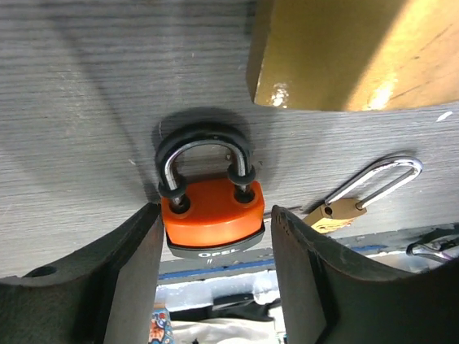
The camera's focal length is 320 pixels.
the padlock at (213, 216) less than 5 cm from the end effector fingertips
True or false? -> True
